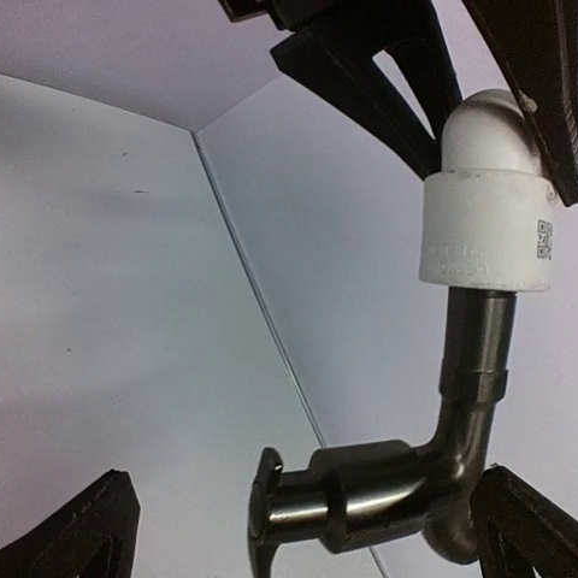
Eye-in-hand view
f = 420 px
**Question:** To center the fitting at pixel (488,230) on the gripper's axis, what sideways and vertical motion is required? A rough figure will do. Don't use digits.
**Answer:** four centimetres right and six centimetres up

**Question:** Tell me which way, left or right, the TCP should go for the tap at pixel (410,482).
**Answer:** right

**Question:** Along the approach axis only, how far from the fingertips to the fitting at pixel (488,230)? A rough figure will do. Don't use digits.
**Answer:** three centimetres

